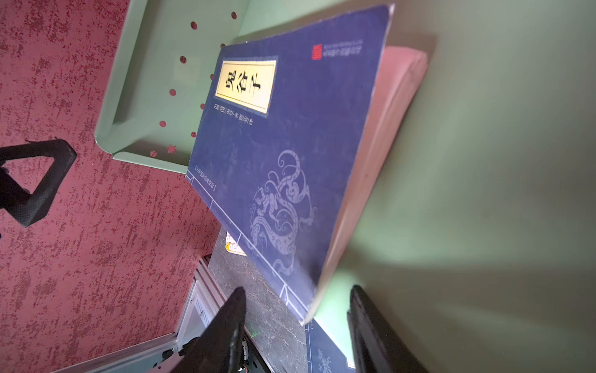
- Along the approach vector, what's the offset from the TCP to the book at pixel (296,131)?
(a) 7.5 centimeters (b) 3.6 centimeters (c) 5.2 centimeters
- (c)
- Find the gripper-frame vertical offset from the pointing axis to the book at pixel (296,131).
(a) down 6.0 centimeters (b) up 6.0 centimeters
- (b)
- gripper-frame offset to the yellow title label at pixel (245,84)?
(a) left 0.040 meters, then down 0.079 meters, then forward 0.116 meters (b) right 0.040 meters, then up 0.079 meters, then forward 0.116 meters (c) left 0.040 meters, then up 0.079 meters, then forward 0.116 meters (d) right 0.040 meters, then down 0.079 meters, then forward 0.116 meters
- (c)
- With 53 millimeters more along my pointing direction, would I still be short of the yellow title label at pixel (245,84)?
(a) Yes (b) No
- (a)
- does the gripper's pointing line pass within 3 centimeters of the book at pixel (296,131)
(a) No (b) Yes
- (a)
